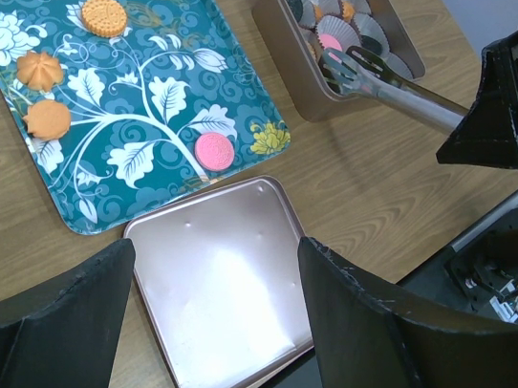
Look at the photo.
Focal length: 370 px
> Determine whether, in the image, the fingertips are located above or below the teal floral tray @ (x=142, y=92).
below
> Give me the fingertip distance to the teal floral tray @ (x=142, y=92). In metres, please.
0.290
